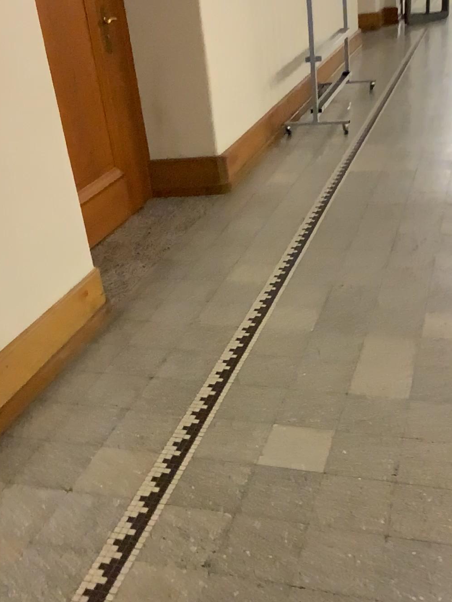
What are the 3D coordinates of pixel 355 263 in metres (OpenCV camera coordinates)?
(0.58, -0.17, 3.23)

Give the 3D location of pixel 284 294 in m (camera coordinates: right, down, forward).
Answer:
(0.25, -0.03, 3.04)

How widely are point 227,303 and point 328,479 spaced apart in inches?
46.5

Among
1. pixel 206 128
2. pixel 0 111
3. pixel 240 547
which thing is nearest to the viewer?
pixel 240 547

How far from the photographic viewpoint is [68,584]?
1.75m

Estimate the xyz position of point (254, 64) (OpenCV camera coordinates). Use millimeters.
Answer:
(186, -1548, 4746)

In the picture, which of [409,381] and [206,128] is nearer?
[409,381]

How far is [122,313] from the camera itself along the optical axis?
304 cm

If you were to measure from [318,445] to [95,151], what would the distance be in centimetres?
228

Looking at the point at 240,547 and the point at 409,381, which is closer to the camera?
the point at 240,547

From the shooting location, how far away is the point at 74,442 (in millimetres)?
2265

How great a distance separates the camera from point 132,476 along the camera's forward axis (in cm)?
208

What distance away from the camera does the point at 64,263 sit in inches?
109

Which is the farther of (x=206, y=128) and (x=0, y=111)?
(x=206, y=128)

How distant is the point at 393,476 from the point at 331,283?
1.25 m

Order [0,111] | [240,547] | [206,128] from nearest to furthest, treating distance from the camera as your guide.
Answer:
[240,547] → [0,111] → [206,128]

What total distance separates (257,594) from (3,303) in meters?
1.29

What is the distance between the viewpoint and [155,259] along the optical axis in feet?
11.6

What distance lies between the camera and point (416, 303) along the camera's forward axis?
283 centimetres

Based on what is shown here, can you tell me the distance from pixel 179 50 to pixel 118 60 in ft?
1.24

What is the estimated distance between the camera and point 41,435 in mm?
2317

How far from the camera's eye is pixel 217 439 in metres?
2.21

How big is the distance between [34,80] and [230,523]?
1625 mm
